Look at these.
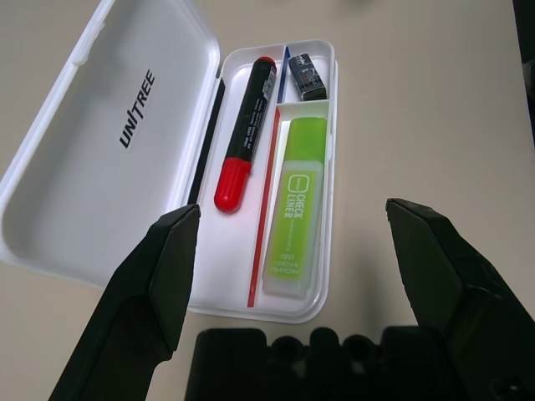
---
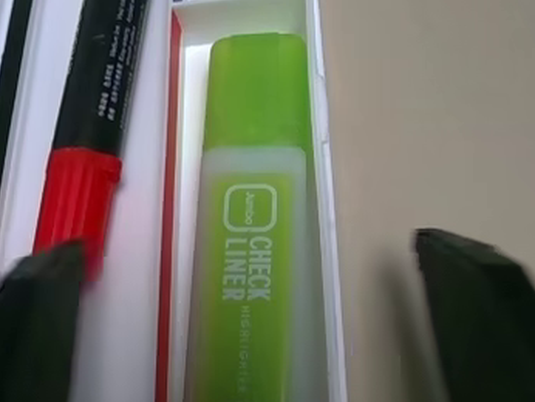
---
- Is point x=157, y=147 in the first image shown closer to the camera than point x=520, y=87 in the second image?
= no
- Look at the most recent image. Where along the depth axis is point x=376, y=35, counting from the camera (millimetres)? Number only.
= 174
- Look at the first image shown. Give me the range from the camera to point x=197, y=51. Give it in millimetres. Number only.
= 230
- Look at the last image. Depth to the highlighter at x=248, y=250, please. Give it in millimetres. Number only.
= 131
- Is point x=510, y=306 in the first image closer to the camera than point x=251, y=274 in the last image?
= yes
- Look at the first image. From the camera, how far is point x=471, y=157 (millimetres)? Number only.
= 187
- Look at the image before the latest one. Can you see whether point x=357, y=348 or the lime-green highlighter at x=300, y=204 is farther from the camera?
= lime-green highlighter at x=300, y=204
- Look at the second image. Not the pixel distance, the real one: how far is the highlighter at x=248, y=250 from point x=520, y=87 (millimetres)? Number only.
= 84
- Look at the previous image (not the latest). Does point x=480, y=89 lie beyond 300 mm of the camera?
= no
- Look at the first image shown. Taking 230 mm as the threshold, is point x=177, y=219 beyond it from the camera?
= no
